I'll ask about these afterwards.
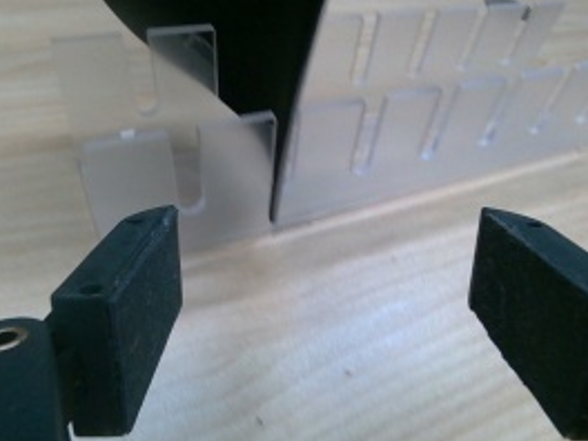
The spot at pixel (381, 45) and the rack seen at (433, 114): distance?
65 mm
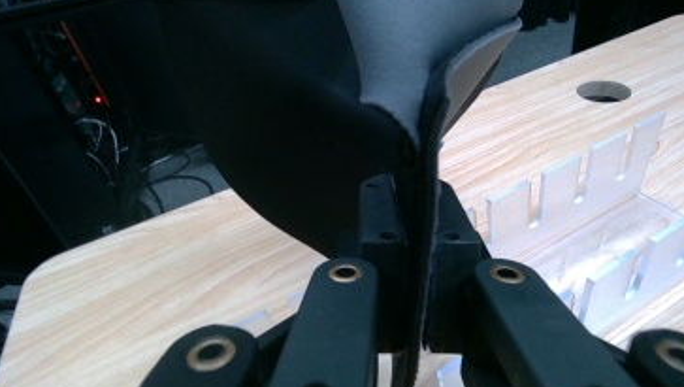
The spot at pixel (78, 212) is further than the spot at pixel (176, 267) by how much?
986 mm
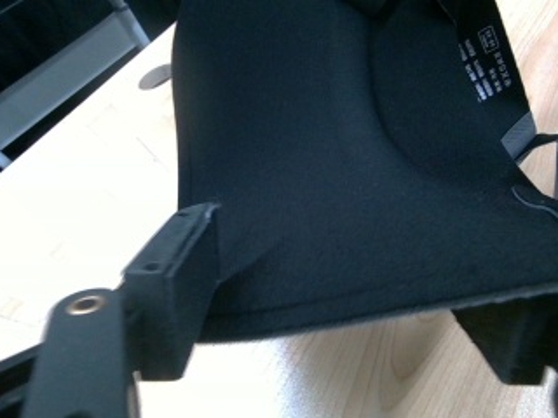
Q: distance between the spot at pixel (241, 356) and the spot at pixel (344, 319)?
144 mm
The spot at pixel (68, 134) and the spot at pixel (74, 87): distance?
1375 mm
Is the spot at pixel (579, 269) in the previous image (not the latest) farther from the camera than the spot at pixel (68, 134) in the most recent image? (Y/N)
N
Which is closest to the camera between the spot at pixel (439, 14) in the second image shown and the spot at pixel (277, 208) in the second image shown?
the spot at pixel (439, 14) in the second image shown
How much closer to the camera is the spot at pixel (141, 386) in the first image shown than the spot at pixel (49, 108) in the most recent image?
1476 mm
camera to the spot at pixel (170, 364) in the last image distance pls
71 mm
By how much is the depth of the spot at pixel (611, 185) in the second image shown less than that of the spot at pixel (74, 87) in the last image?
1320 mm
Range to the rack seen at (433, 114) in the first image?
214 mm
